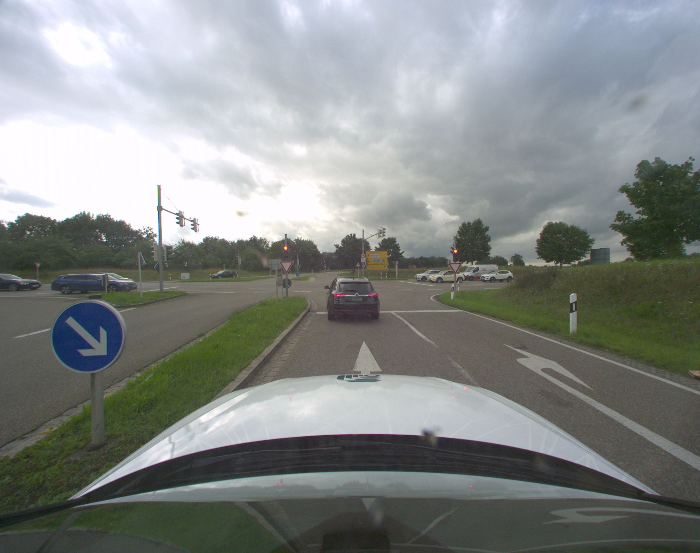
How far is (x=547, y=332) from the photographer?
6.80m

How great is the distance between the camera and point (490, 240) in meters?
48.7

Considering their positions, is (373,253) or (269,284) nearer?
(269,284)

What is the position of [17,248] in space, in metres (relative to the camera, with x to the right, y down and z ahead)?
(-51.33, -3.99, 39.81)

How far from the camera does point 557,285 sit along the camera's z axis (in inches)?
468

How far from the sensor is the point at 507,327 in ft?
24.6

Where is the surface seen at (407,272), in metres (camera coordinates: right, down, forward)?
(11.27, -0.45, 55.82)

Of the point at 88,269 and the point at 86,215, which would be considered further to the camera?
the point at 86,215

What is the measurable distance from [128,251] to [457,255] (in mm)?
63709

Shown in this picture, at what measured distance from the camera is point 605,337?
5.91 m

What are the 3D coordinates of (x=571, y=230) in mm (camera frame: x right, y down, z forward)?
(41047, -8257, 49526)

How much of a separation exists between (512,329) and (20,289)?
35.3 metres

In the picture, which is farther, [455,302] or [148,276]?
[148,276]

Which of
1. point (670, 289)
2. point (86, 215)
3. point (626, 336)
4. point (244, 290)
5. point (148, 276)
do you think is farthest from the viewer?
point (86, 215)

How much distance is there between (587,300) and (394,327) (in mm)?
7825

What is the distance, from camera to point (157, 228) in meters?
18.1

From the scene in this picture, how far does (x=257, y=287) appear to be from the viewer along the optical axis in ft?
84.9

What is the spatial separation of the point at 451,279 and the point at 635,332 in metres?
27.2

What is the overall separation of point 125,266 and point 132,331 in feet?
221

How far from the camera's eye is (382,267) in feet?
134

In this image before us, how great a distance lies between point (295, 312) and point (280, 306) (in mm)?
1522

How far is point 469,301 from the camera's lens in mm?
13440

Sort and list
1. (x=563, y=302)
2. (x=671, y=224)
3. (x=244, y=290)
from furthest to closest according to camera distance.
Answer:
1. (x=244, y=290)
2. (x=671, y=224)
3. (x=563, y=302)
